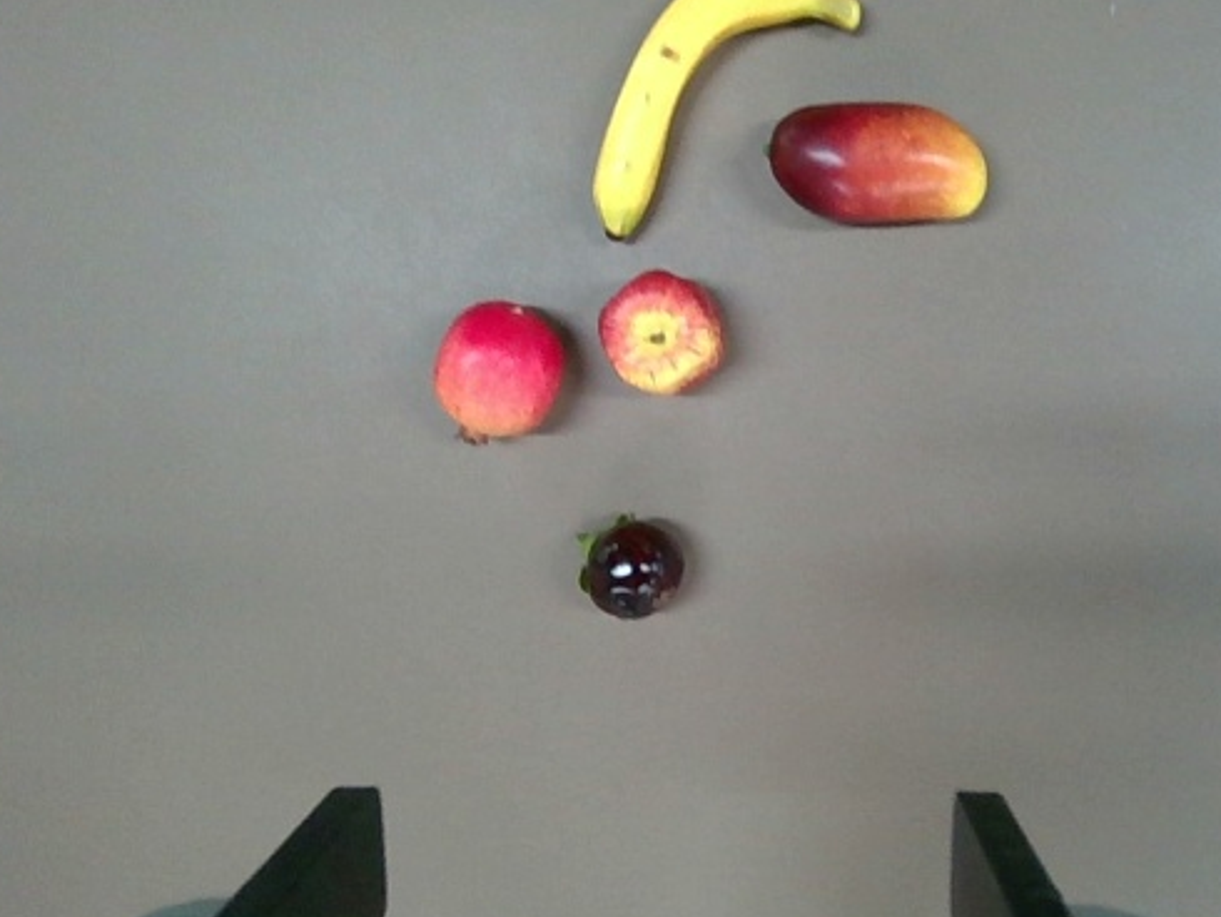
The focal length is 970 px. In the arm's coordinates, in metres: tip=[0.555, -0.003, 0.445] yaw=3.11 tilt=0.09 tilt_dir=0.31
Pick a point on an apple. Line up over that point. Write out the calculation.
Apple: at (661, 335)
Spot straight below the gripper: (774, 489)
Gap right in the picture ≈ -0.058 m
Gap up in the picture ≈ 0.096 m
Picture right, in the arm's axes = (cos(yaw), sin(yaw)) = (cos(3.11), sin(3.11)) = (-1.000, 0.032)
Picture up, in the arm's axes = (-sin(yaw), cos(yaw)) = (-0.032, -1.000)
Move = gap right · picture right + gap up · picture up = -0.058 · (-1.000, 0.032) + 0.096 · (-0.032, -1.000) = (0.055, -0.098) m
Goal = tip + move = (0.555, -0.003) + (0.055, -0.098) = (0.610, -0.101) m
Distance to move = √(0.055² + (-0.098)²) = 0.112 m
Lined up before moving (within 0.02 m)? 0.112 ≥ 0.02, so no
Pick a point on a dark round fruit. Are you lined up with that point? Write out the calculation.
Dark round fruit: at (634, 566)
Spot straight below the gripper: (774, 489)
Gap right in the picture ≈ -0.083 m
Gap up in the picture ≈ -0.039 m
Picture right, in the arm's axes = (cos(yaw), sin(yaw)) = (cos(3.11), sin(3.11)) = (-1.000, 0.032)
Picture up, in the arm's axes = (-sin(yaw), cos(yaw)) = (-0.032, -1.000)
Move = gap right · picture right + gap up · picture up = -0.083 · (-1.000, 0.032) + (-0.039) · (-0.032, -1.000) = (0.084, 0.036) m
Goal = tip + move = (0.555, -0.003) + (0.084, 0.036) = (0.639, 0.033) m
Distance to move = √(0.084² + 0.036²) = 0.091 m
Lined up (within 0.02 m)? 0.091 ≥ 0.02, so no
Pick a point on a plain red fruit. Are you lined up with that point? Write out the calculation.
Plain red fruit: at (502, 355)
Spot straight below the gripper: (774, 489)
Gap right in the picture ≈ -0.149 m
Gap up in the picture ≈ 0.088 m
Picture right, in the arm's axes = (cos(yaw), sin(yaw)) = (cos(3.11), sin(3.11)) = (-1.000, 0.032)
Picture up, in the arm's axes = (-sin(yaw), cos(yaw)) = (-0.032, -1.000)
Move = gap right · picture right + gap up · picture up = -0.149 · (-1.000, 0.032) + 0.088 · (-0.032, -1.000) = (0.146, -0.093) m
Goal = tip + move = (0.555, -0.003) + (0.146, -0.093) = (0.701, -0.096) m
Distance to move = √(0.146² + (-0.093)²) = 0.173 m
Lined up (within 0.02 m)? 0.173 ≥ 0.02, so no
